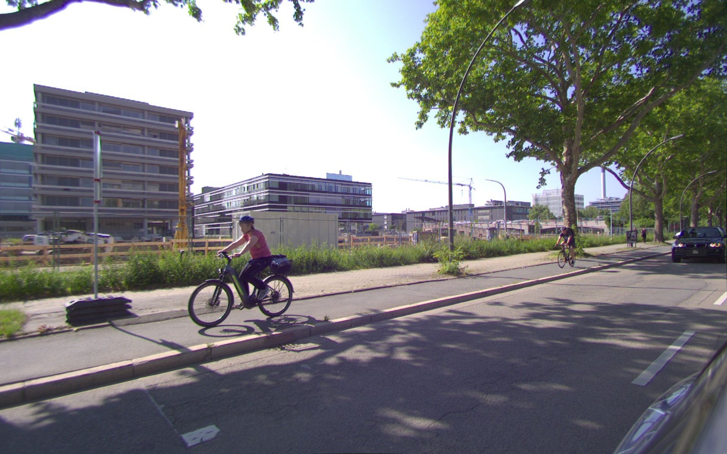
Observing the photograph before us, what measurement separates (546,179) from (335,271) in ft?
53.0

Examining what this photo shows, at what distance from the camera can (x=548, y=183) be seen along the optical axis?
23049 millimetres

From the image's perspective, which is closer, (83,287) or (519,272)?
(83,287)

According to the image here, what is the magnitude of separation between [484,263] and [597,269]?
14.4ft

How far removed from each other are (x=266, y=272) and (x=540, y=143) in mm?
18967

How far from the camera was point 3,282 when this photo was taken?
26.5 ft

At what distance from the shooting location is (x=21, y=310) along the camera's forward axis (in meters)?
6.62

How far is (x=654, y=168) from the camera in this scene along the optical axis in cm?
4006

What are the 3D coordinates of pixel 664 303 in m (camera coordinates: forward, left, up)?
(7.62, -6.20, -1.59)

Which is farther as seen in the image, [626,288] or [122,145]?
[122,145]

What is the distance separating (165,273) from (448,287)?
7.87m

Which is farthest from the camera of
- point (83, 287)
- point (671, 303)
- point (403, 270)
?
point (403, 270)

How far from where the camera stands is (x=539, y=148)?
23879 mm

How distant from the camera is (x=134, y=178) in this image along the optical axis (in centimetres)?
7711

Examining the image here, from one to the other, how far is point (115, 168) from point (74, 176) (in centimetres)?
716

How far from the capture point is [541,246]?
25.6m

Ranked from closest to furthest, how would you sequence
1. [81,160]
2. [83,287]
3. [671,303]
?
[671,303]
[83,287]
[81,160]

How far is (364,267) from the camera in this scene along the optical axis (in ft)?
47.7

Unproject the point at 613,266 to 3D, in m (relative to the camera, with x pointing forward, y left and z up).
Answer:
(16.84, -11.45, -1.88)

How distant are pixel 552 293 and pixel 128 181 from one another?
86410mm

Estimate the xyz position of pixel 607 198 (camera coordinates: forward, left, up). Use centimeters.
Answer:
(4150, -2751, 260)

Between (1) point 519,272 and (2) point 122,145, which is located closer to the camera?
(1) point 519,272

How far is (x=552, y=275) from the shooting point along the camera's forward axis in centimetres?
1260
